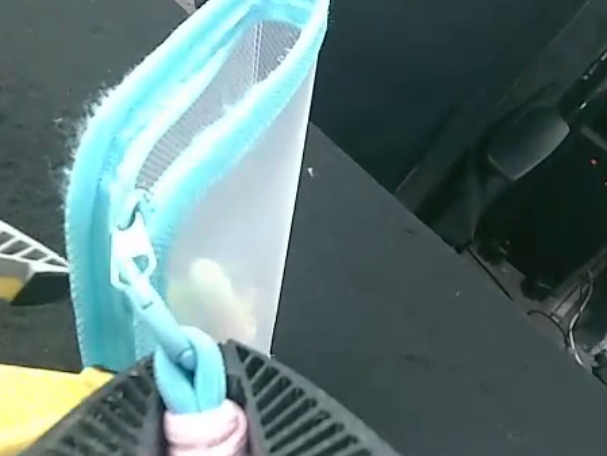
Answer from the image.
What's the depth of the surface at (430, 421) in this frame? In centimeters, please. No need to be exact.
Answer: around 36 cm
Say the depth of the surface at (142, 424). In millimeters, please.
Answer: around 100 mm
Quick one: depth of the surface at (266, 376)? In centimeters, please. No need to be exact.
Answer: around 12 cm
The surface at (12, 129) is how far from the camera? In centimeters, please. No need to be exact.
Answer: around 37 cm
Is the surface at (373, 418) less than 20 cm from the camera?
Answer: nope
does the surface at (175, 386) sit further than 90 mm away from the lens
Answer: yep
